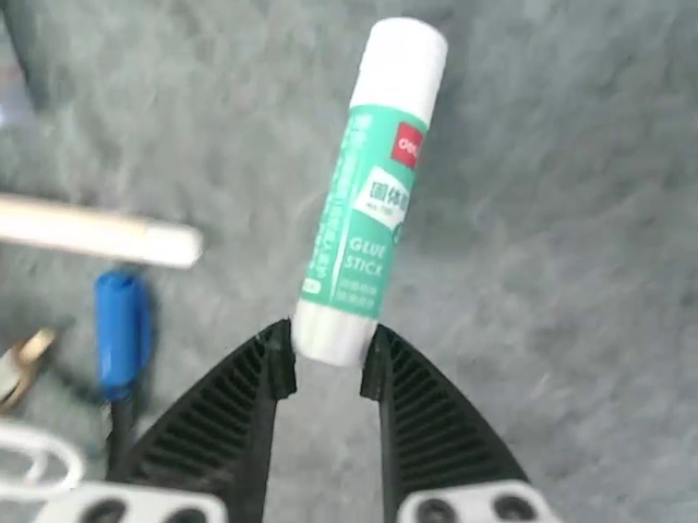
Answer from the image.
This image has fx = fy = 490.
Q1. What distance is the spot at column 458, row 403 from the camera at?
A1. approx. 102 mm

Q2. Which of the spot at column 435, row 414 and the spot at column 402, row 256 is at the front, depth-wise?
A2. the spot at column 435, row 414

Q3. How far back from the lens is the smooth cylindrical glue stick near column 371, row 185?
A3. approx. 115 mm

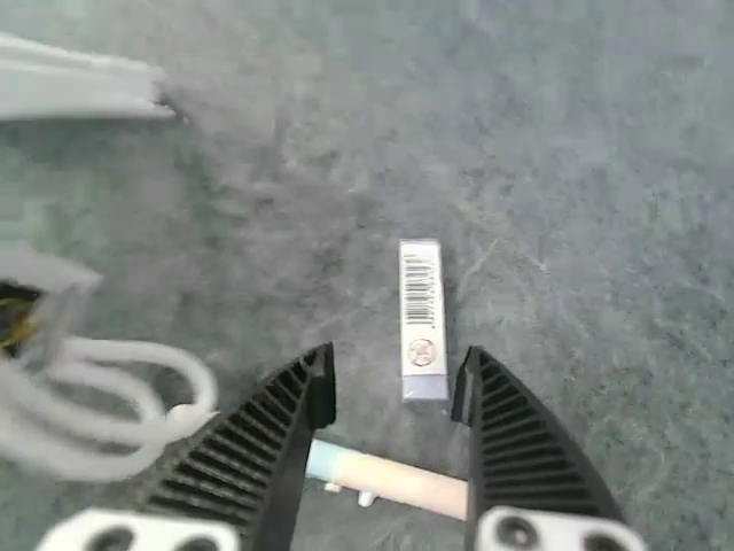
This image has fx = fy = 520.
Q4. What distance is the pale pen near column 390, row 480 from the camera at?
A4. approx. 182 mm

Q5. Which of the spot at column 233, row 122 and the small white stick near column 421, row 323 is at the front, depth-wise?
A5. the small white stick near column 421, row 323

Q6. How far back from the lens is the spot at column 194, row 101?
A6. approx. 244 mm

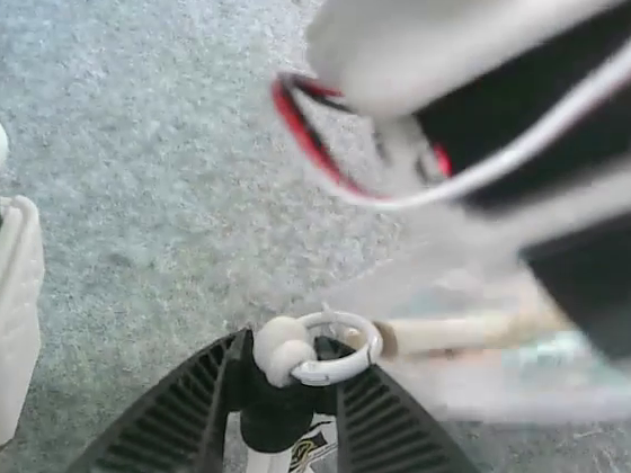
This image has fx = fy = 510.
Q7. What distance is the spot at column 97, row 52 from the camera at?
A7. approx. 338 mm

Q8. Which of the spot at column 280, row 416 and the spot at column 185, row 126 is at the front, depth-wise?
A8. the spot at column 280, row 416

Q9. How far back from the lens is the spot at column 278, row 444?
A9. approx. 123 mm

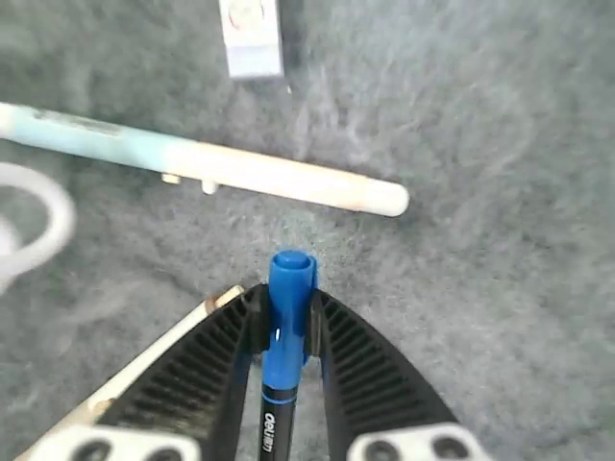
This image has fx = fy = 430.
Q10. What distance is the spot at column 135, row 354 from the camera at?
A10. approx. 175 mm

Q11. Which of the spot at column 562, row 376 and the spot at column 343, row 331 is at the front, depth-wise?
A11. the spot at column 343, row 331

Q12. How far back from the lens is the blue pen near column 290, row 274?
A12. approx. 119 mm

